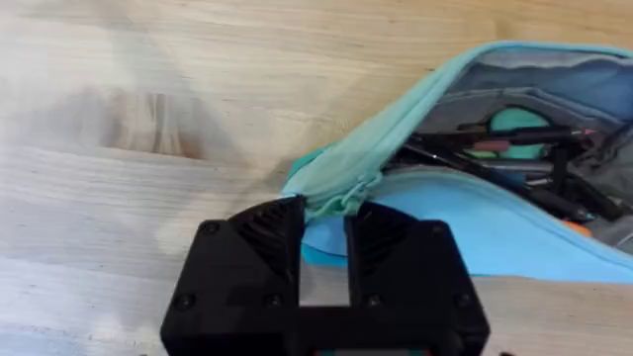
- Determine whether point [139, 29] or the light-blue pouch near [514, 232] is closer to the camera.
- The light-blue pouch near [514, 232].
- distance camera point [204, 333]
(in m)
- 0.108 m.
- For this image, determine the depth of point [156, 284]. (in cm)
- 26.6 cm.
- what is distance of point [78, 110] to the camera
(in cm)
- 27.6 cm.
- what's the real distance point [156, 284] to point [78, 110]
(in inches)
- 5.7 in.
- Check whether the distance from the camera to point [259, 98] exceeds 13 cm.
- Yes.
